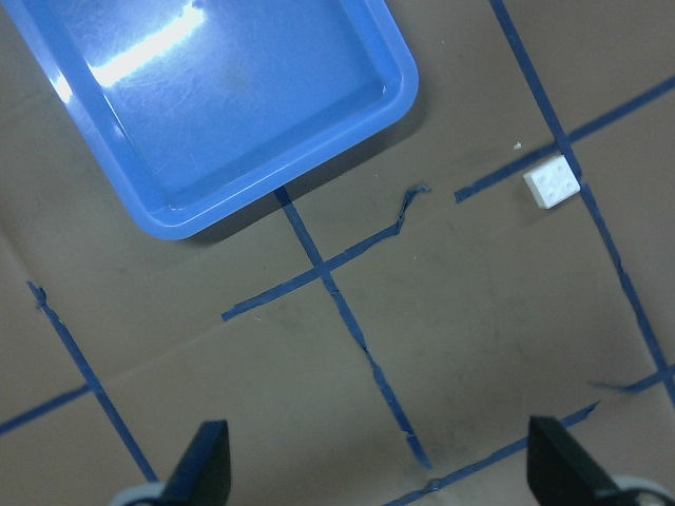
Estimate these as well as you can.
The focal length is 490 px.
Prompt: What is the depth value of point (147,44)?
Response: Roughly 16.4 in.

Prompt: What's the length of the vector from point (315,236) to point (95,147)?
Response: Roughly 7.7 in.

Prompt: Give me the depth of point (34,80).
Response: Roughly 16.6 in.

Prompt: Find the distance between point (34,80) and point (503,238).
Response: Roughly 17.0 in.

